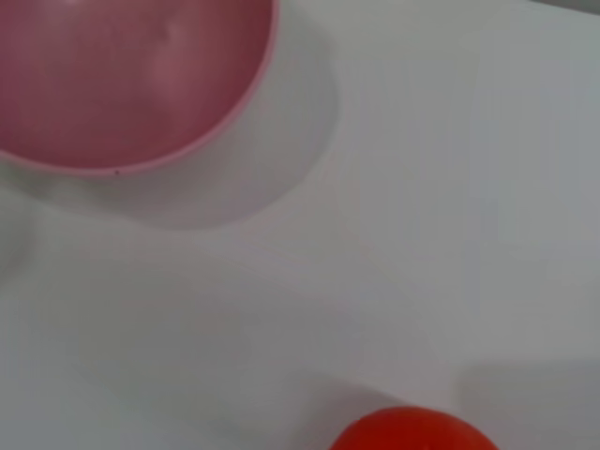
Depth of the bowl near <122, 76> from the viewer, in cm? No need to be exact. about 35 cm
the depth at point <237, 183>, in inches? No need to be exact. about 14 in
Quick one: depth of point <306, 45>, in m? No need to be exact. about 0.39 m
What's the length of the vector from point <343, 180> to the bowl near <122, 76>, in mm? about 149 mm
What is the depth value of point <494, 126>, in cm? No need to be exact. about 37 cm
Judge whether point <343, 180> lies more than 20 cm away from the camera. yes
